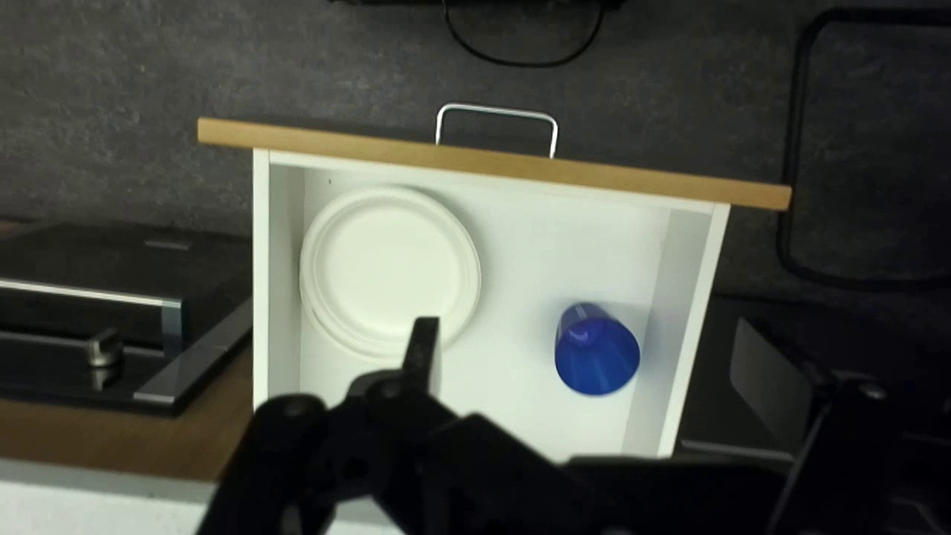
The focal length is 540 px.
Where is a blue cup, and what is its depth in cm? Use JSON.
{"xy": [596, 344], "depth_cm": 49.4}
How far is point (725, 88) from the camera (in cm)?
115.9
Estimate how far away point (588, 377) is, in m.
0.502
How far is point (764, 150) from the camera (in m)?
1.183
